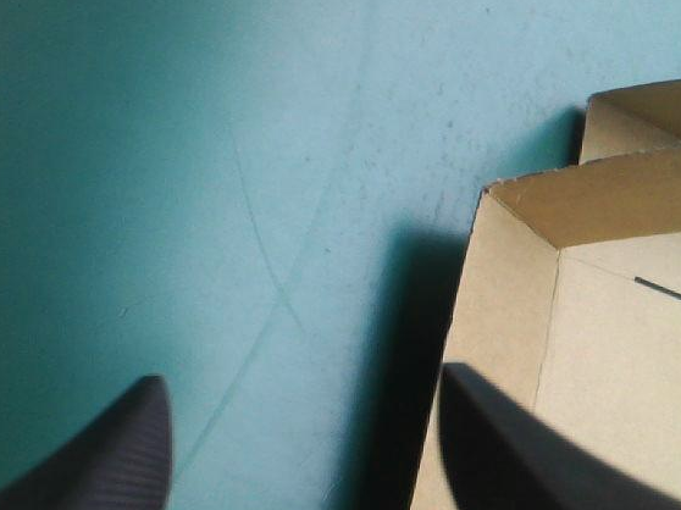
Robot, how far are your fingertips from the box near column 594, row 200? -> 9.4 inches
